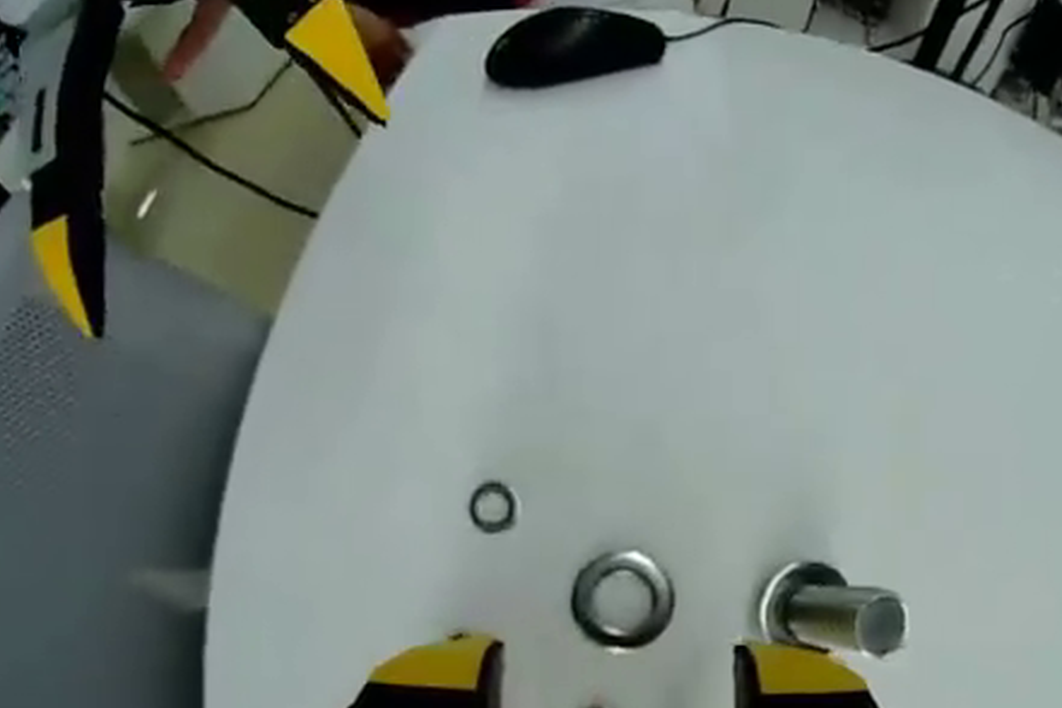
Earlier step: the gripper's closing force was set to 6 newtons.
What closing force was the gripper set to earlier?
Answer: It was set to 6 newtons.
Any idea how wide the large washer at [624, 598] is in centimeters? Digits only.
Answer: 3.6
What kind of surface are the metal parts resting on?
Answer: They are resting on a smooth white tabletop with a curved edge.
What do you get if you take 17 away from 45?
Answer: Taking 17 away from 45 leaves 28.
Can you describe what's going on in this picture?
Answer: A white table with a curved edge holds a few shiny metal parts near the tips of a black and yellow gripper, with a black computer mouse at the far end. Another pair of black and yellow jaws is visible at the upper left, and there are cables and a greyish surface beyond the table.
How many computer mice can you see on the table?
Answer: There is one computer mouse on the table.
